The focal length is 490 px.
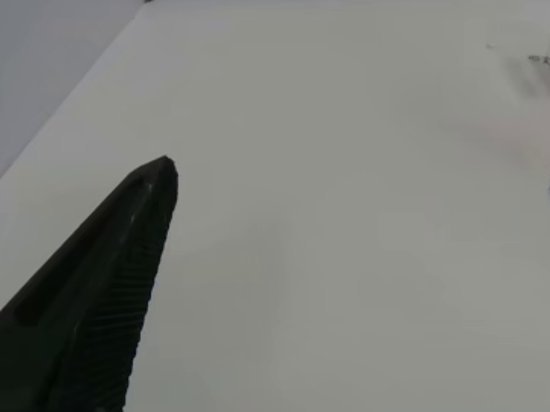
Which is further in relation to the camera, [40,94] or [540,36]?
[540,36]

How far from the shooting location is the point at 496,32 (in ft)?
1.656

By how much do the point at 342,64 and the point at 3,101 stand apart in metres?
0.294

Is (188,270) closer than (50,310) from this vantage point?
No

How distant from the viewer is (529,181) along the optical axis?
335mm

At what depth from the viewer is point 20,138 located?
40.7 centimetres

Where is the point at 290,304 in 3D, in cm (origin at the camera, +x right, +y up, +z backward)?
(1.0, -5.6, -28.0)

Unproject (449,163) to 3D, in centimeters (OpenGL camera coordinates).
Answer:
(13.2, 3.2, -35.6)

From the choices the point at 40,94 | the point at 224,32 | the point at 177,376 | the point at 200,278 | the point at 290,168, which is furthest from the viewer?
the point at 224,32

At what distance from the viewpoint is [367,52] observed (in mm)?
492

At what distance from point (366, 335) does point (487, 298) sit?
0.244 feet

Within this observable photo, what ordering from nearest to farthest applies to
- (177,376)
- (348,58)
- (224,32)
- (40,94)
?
(177,376) < (40,94) < (348,58) < (224,32)

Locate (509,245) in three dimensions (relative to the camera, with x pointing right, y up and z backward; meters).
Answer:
(0.148, -0.025, -0.295)

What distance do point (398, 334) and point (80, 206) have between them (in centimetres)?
23.4

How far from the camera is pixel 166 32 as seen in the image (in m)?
0.555

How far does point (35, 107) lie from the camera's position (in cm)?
42.6

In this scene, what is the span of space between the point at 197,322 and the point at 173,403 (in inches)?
1.79

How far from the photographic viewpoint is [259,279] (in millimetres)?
294

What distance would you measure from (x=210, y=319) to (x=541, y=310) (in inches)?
7.27

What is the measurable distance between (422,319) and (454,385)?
0.129 feet

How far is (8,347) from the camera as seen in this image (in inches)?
2.81

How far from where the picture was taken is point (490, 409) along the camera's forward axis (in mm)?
226

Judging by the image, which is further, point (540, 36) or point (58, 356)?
point (540, 36)
